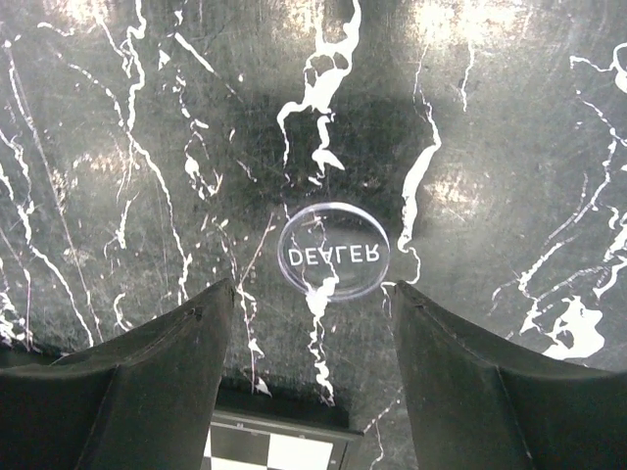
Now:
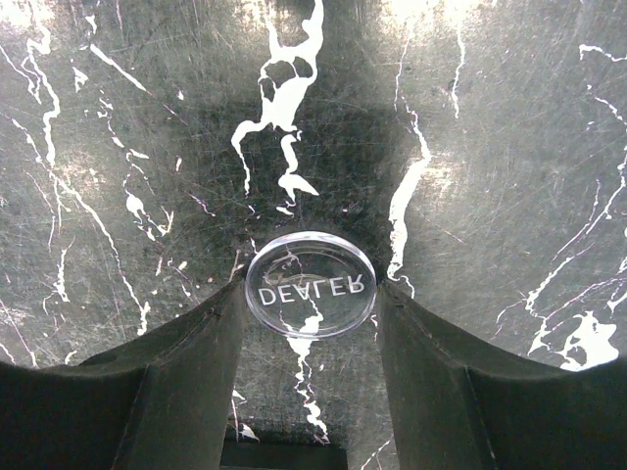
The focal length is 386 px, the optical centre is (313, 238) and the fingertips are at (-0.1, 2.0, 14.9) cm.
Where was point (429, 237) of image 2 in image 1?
[436, 214]
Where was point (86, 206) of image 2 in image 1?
[152, 165]
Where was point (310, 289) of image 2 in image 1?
[332, 254]
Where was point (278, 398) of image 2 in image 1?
[293, 355]
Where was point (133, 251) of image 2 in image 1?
[185, 207]
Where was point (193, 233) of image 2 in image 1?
[236, 195]
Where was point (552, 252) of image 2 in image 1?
[543, 237]
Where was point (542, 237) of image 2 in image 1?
[535, 222]
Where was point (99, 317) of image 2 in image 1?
[148, 264]
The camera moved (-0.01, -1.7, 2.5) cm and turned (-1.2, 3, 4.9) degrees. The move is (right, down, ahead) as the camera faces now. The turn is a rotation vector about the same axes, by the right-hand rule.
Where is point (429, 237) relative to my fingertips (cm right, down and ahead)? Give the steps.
Same point in image 1: (436, 214)
Lens distortion: small
Corrected for the turn = (436, 214) rotated by (1.2, -3, -4.9) degrees = (412, 197)
Shift in y = 197 - 237 = -40 px
Pixels from centre = 197 - 238 = -41 px
Depth = (focal length * move down - pixels from centre * move ahead) / shift = (386 * (-1.7) - (-41) * 2.5) / (-40) = (-656.2 - (-102.5)) / (-40) = -553.7 / (-40) = 13.8 cm
Right of the camera = (x - centre x) * depth / focal length = (429 - 313) * 13.8 / 386 = 4.1 cm
Down from the camera = (y - centre y) * depth / focal length = (237 - 238) * 13.8 / 386 = 0.0 cm
Offset = (right, down, depth) - fingertips = (4.1, 0.0, 13.8) - (-0.1, 2.0, 14.9) = (4.2, -2.0, -1.1) cm
Between the fingers? no
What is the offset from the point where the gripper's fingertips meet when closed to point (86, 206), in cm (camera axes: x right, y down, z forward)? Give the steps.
Same point in image 1: (152, 165)
Lens distortion: small
Corrected for the turn = (152, 165) rotated by (1.2, -3, -4.9) degrees = (121, 170)
Shift in y = 170 - 206 = -36 px
Pixels from centre = 170 - 238 = -68 px
Depth = (focal length * move down - pixels from centre * move ahead) / shift = (386 * (-1.7) - (-68) * 2.5) / (-36) = (-656.2 - (-170)) / (-36) = -486.2 / (-36) = 13.5 cm
Right of the camera: about -8.1 cm
Down from the camera: about -1.2 cm
Offset = (right, down, depth) - fingertips = (-8.1, -1.2, 13.5) - (-0.1, 2.0, 14.9) = (-8.0, -3.2, -1.4) cm
Between the fingers? no
